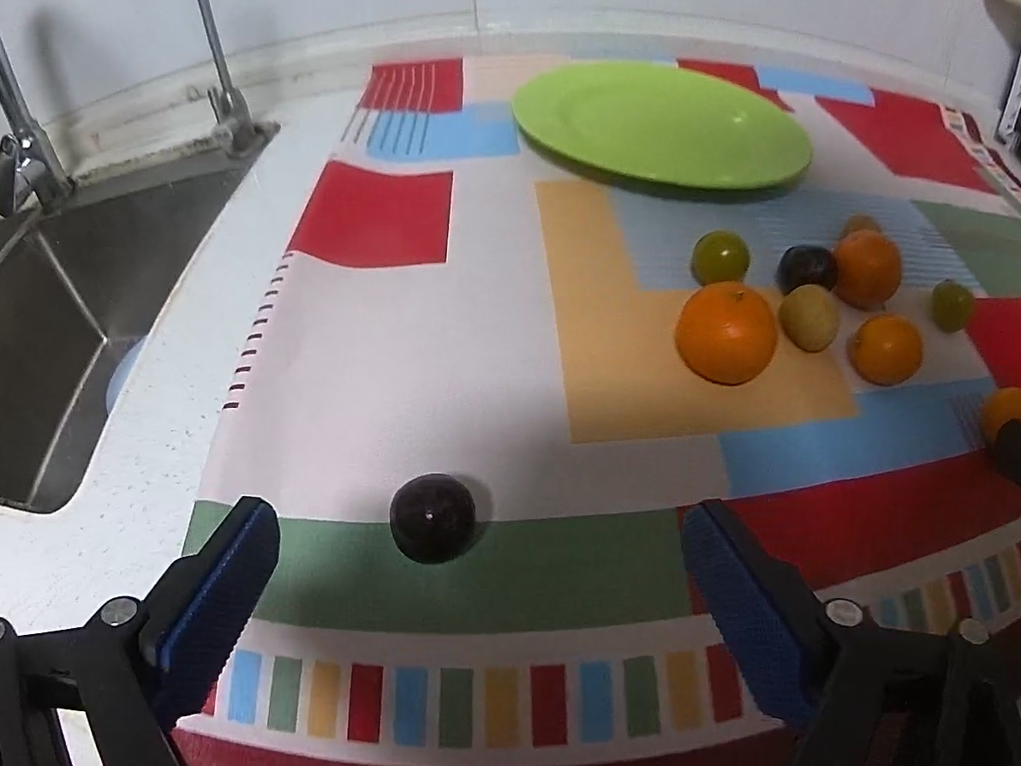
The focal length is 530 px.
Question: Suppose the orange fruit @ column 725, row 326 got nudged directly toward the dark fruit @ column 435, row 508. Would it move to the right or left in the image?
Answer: Left.

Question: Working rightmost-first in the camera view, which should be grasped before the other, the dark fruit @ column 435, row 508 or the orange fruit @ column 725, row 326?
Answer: The orange fruit.

